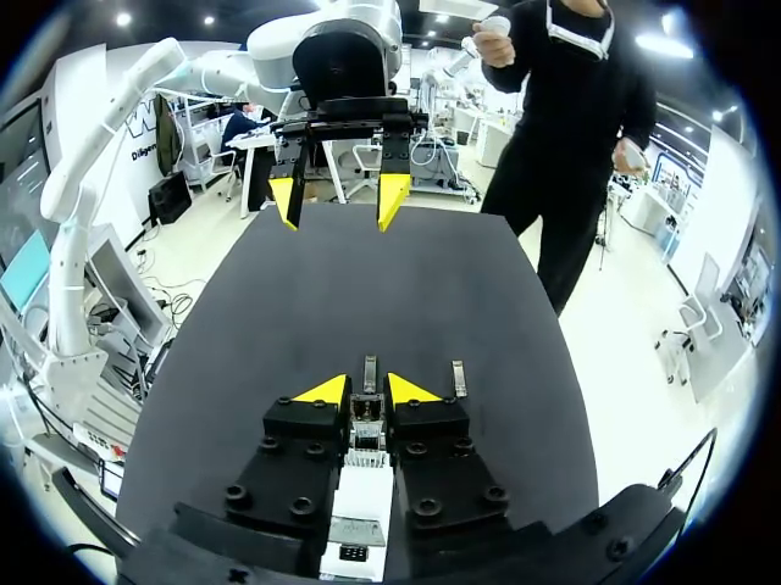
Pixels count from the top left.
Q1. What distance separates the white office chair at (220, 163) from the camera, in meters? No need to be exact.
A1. 2.87 m.

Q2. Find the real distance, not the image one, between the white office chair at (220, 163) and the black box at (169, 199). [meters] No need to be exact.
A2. 1.02 m.

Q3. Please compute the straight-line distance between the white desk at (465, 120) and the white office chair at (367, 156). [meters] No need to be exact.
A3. 3.33 m.

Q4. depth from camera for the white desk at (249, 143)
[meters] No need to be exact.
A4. 1.65 m.

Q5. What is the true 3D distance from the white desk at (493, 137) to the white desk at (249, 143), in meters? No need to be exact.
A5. 3.09 m.

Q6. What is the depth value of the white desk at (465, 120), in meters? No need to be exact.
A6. 4.05 m.

